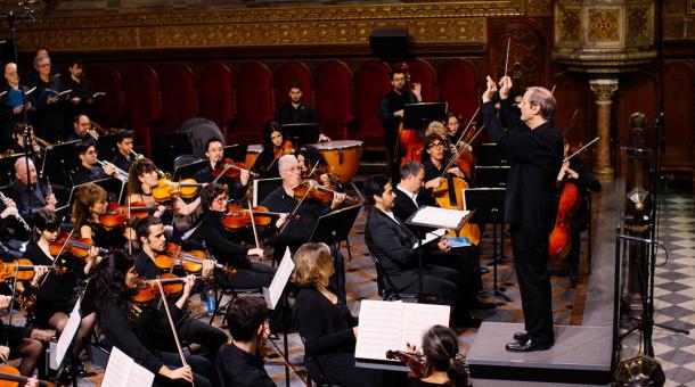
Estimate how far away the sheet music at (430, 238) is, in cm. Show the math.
Edges: (413, 245), (447, 230)
True span ≈ 27.5 cm
Span in pixels = √((447 - 413)² + (245 - 230)²) = 37 px
Focal length ≈ 1000 px
Distance = focal length · true span / span in pixels = 1000 · 27.5 / 37 = 743.2 cm
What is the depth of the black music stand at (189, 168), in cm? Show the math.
Edges: (173, 174), (208, 165)
True span ≈ 34.0 cm
Span in pixels = √((208 - 173)² + (174 - 165)²) = 36 px
Distance = focal length · true span / span in pixels = 1000 · 34.0 / 36 = 944.4 cm
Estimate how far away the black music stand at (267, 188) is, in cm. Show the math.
Edges: (252, 185), (281, 185)
True span ≈ 25.3 cm
Span in pixels = 281 - 252 = 29 px
Distance = focal length · true span / span in pixels = 1000 · 25.3 / 29 = 872.4 cm
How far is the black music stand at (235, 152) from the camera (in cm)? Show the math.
Edges: (223, 152), (247, 152)
True span ≈ 23.0 cm
Span in pixels = 247 - 223 = 24 px
Distance = focal length · true span / span in pixels = 1000 · 23.0 / 24 = 958.3 cm
